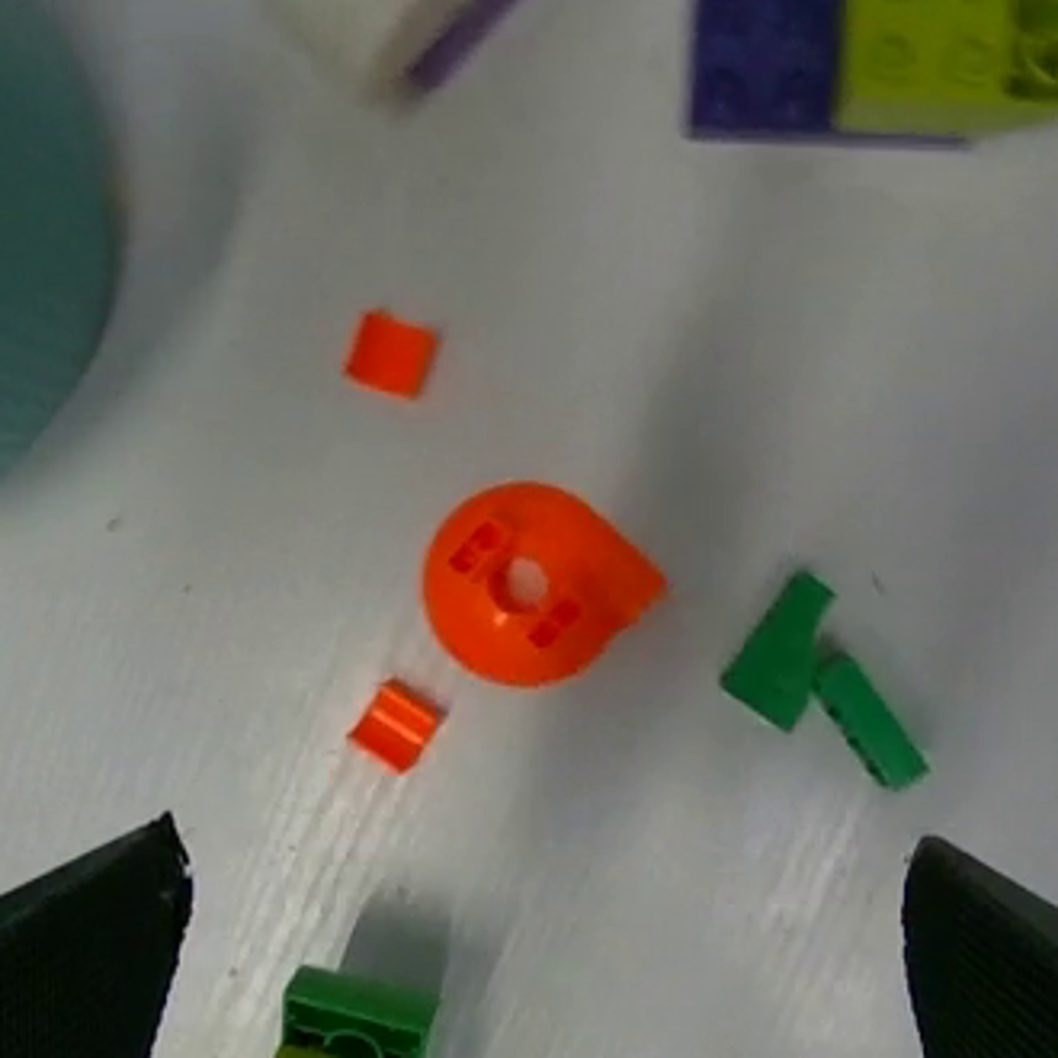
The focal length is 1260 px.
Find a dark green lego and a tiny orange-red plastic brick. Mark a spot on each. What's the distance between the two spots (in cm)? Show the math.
Dark green lego: at (771, 674), depth ~ 27.8 cm
Tiny orange-red plastic brick: at (392, 354), depth ~ 28.6 cm
Gap across the image ~ 11.2 cm
Depth gap = 28.6 - 27.8 = 0.8 cm
Total distance = sqrt(gap across the image**2 + depth gap**2) = sqrt(11.2**2 + 0.8**2) = 11.2 cm
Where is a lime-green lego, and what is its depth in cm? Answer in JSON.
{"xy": [963, 27], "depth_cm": 25.0}
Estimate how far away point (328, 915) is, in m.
0.304
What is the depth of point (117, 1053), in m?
0.129
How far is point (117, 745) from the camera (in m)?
0.303
